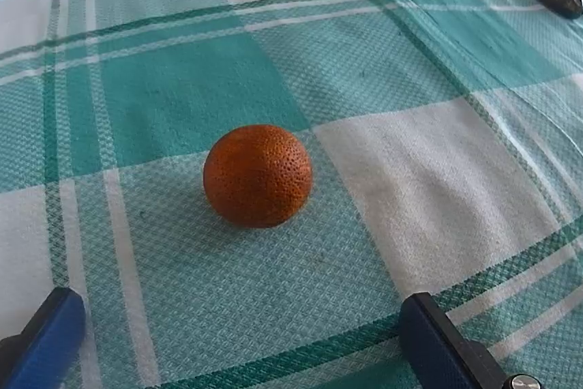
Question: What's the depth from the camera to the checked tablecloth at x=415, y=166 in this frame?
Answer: The range from the camera to the checked tablecloth is 14.7 cm.

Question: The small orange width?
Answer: For the small orange, the width is 3.2 cm.

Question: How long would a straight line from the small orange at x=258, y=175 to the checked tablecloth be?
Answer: The direct distance between the small orange and the checked tablecloth works out to 6.8 cm.

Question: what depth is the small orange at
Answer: The estimated depth of the small orange from the camera is 11.5 cm.

